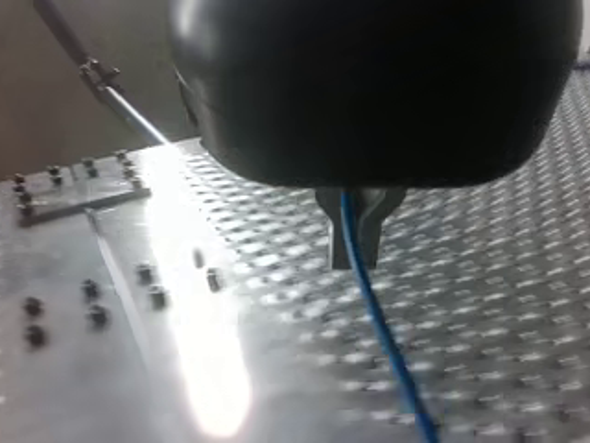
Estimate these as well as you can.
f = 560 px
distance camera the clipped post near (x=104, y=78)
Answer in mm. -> around 988 millimeters
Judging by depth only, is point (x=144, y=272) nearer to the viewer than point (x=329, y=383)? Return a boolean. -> false
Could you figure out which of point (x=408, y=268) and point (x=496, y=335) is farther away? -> point (x=408, y=268)
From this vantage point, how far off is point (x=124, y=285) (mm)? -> around 315 millimeters
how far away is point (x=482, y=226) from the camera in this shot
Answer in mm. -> around 333 millimeters
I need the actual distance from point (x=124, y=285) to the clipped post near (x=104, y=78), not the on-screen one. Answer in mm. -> around 766 millimeters
